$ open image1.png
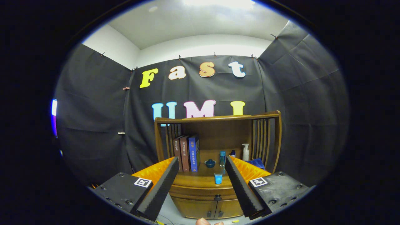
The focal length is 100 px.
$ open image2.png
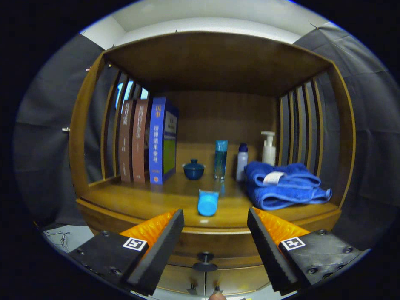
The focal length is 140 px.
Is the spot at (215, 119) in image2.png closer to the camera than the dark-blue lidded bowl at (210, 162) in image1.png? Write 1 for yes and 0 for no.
1
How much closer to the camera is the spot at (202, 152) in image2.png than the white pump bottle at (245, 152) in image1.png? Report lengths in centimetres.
8.2 centimeters
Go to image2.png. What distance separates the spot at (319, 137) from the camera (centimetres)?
About 24.6 centimeters
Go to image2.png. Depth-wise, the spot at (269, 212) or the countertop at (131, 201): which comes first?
The spot at (269, 212)
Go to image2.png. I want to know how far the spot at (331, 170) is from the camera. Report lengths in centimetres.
About 51.3 centimeters
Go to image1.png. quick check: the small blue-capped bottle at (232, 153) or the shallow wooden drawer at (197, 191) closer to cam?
The shallow wooden drawer
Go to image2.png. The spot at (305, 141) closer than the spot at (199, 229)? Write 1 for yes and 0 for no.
0
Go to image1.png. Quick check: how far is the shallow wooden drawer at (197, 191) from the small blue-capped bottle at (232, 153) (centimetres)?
About 35.7 centimeters
